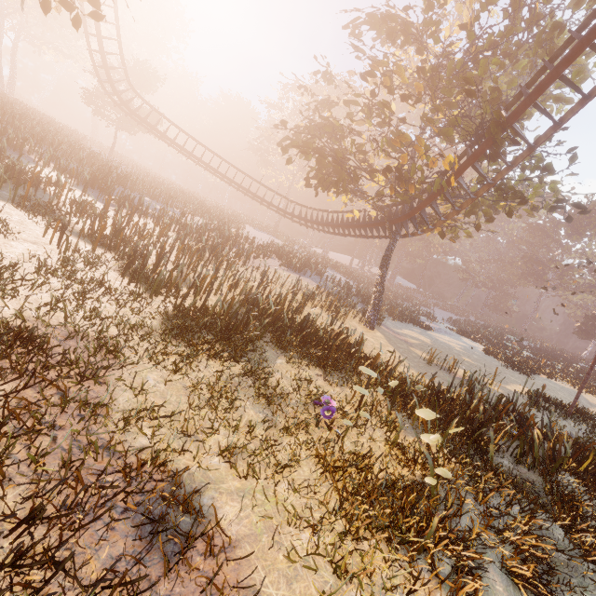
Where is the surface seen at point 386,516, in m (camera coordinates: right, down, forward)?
(1.56, 3.84, 5.24)

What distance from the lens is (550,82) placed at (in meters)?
10.1

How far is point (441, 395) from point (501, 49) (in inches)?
649

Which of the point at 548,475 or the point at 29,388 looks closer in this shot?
the point at 29,388

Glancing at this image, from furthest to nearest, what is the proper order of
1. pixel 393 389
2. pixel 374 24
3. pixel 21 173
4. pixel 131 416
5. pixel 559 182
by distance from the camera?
pixel 559 182
pixel 374 24
pixel 21 173
pixel 393 389
pixel 131 416

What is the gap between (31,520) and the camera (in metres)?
2.88

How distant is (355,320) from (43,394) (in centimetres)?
1746

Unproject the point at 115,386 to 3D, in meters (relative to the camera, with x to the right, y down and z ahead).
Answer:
(-3.21, 1.55, 5.25)

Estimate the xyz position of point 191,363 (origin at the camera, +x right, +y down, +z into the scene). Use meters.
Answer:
(-2.43, 1.49, 6.79)

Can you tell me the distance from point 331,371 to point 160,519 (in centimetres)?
738

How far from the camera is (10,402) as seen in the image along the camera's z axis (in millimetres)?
4012

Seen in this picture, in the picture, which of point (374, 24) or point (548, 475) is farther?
point (374, 24)

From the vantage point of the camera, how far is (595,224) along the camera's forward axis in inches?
1999

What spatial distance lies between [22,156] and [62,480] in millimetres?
18741

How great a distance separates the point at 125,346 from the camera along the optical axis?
5.76 m

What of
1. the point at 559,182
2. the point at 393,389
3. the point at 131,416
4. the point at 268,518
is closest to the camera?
the point at 268,518

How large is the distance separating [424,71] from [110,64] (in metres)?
34.6

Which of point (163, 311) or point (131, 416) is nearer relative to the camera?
point (131, 416)

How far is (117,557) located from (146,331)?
4778mm

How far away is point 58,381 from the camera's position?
4707mm

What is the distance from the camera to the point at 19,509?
2941mm

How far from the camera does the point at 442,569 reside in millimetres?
4445

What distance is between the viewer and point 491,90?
13539mm
